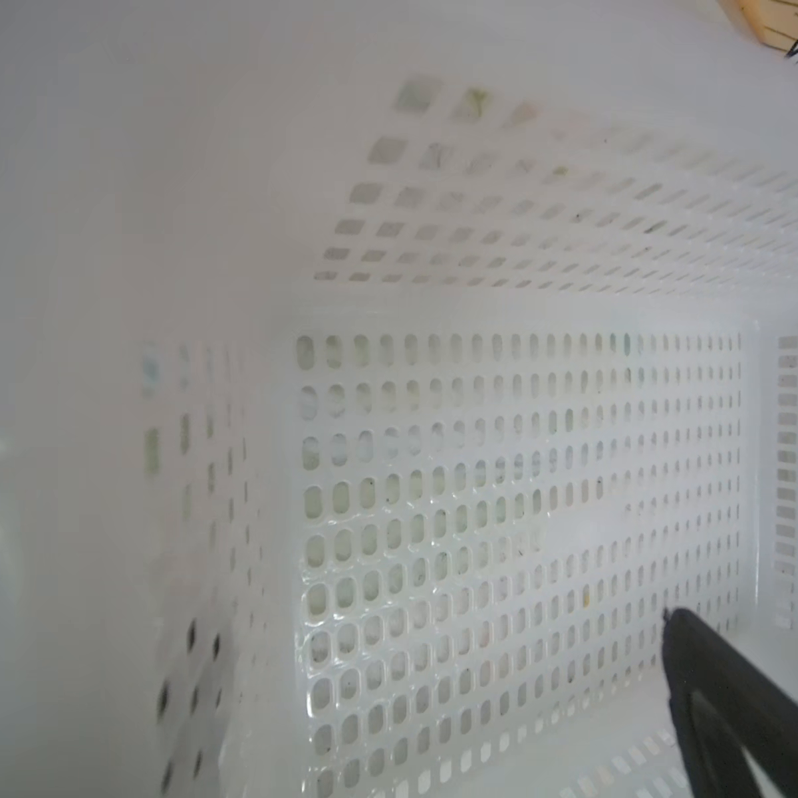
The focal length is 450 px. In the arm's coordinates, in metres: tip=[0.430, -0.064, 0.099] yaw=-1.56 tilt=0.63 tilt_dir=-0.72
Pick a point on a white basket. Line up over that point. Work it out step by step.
White basket: pixel (442, 336)
Going straight down, the gripper lands at: (346, 529)
Gap right in the picture ≈ 0.038 m
Gap up in the picture ≈ 0.068 m
Picture right, in the arm's axes = (cos(yaw), sin(yaw)) = (cos(-1.56), sin(-1.56)) = (0.011, -1.000)
Picture up, in the arm's axes = (-sin(yaw), cos(yaw)) = (1.000, 0.011)
Move = gap right * picture right + gap up * picture up = 0.038 * (0.011, -1.000) + 0.068 * (1.000, 0.011) = (0.068, -0.037) m
Target = tip + move = (0.430, -0.064) + (0.068, -0.037) = (0.498, -0.101) m
Length of the move = sqrt(0.068^2 + (-0.037)^2) = 0.077 m
Lined up already (within 0.02 m)? 0.077 >= 0.02, so no
